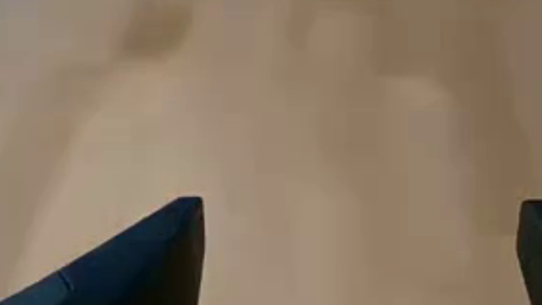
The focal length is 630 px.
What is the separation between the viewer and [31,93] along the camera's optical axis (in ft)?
1.32

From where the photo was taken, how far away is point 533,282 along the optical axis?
0.10m

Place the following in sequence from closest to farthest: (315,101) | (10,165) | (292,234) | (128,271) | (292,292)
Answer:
(128,271)
(292,292)
(292,234)
(10,165)
(315,101)

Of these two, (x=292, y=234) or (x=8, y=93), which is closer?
(x=292, y=234)

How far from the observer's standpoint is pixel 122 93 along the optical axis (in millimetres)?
404

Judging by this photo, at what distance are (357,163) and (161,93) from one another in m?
0.14

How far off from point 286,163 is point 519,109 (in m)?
0.16

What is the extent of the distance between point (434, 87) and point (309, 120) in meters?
0.09

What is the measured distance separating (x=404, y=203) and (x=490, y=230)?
0.05m

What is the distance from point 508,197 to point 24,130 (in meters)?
0.29

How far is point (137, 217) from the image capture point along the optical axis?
1.107ft

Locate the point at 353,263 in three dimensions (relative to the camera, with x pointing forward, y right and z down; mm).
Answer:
(319, 42, 56)

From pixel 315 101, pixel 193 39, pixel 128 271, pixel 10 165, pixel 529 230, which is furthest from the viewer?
pixel 193 39

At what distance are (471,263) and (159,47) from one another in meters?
0.25

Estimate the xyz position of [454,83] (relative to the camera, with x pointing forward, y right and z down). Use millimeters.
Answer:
(416, 124, -46)

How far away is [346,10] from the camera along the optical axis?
0.47m

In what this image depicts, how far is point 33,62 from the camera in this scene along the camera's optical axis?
425 millimetres

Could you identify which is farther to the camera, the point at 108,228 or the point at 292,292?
the point at 108,228

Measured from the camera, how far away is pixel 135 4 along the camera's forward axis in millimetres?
474

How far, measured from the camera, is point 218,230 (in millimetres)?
332

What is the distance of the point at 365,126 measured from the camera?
1.270 feet

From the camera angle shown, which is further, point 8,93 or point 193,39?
point 193,39

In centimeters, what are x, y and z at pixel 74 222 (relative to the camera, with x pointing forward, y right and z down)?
(33.5, -10.4, 3.7)
